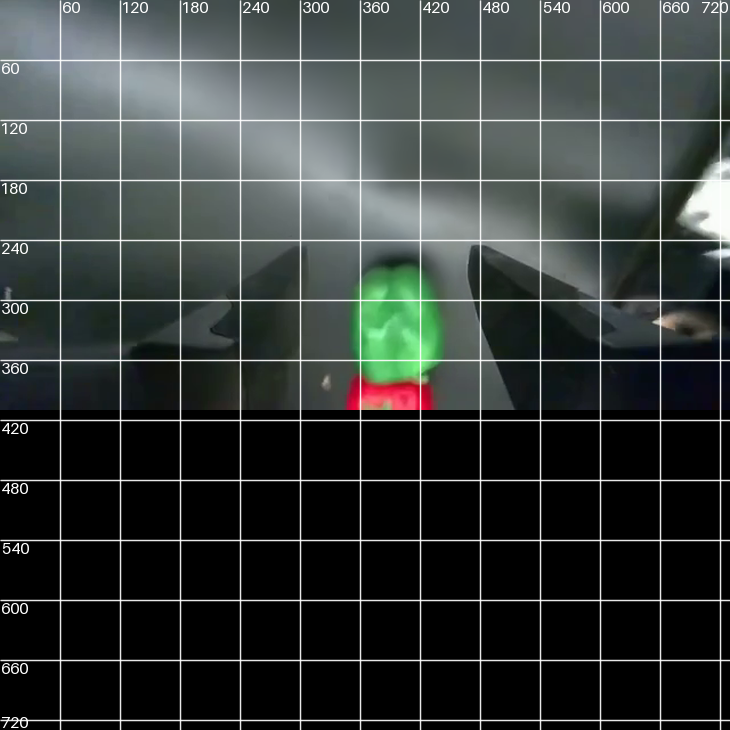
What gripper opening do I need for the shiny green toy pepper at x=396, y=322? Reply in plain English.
I'd say 6.5 centimeters.
